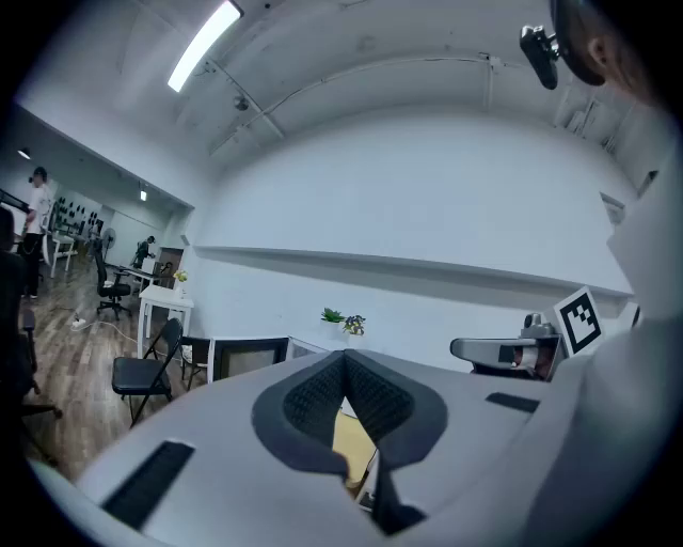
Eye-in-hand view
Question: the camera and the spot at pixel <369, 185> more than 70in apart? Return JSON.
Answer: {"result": false}

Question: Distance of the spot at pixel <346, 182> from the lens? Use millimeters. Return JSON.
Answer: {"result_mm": 1031}

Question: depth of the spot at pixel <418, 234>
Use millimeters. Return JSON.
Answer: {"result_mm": 758}

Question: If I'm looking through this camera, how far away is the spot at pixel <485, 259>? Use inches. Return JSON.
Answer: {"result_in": 23.8}

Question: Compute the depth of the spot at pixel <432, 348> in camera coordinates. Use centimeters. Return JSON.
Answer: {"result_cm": 73.8}

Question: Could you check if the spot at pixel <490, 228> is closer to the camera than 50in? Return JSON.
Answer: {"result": true}

